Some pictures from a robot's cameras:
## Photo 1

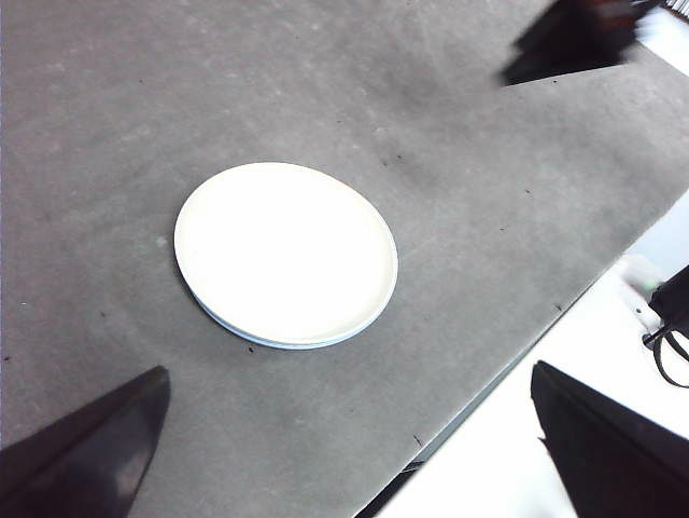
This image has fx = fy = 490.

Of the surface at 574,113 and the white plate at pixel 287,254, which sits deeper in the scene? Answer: the surface at 574,113
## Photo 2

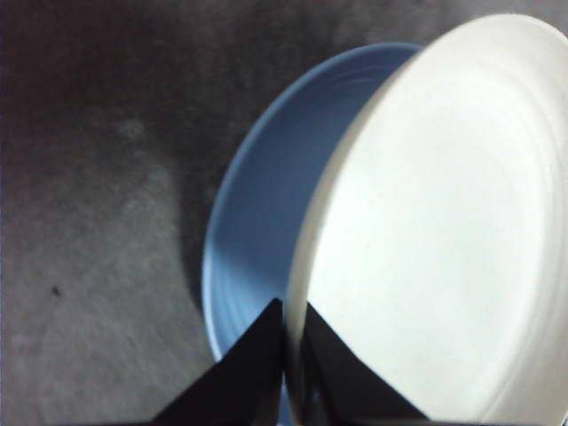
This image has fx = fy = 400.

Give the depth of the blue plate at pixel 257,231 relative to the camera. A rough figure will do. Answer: 19 cm
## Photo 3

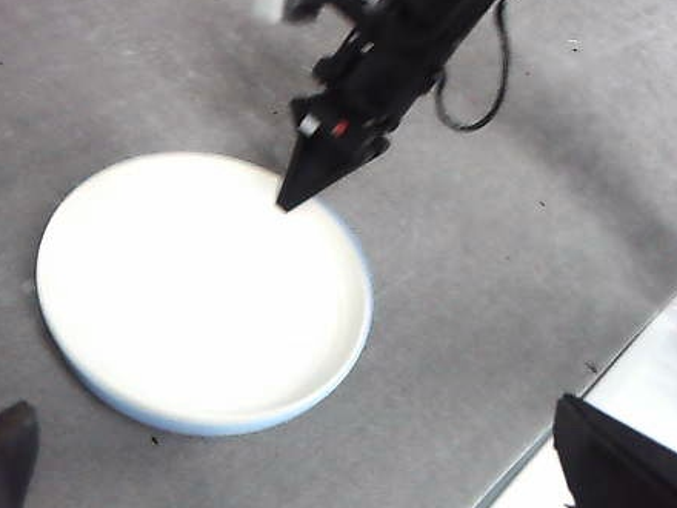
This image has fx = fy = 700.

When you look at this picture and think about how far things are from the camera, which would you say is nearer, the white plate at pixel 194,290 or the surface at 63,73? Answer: the white plate at pixel 194,290
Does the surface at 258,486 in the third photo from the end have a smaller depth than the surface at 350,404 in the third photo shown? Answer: yes
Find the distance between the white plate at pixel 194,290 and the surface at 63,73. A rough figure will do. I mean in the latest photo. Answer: 25 cm
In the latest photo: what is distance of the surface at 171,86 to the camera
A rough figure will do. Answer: 60 cm
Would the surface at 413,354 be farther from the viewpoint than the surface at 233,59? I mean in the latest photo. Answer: no
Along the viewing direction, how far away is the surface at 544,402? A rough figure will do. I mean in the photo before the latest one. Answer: 21 cm
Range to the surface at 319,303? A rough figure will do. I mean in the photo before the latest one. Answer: 12 cm
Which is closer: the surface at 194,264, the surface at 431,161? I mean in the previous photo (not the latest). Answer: the surface at 431,161
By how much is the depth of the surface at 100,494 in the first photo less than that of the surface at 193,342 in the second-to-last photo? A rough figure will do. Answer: 10 cm
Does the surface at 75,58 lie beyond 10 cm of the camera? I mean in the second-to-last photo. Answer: yes
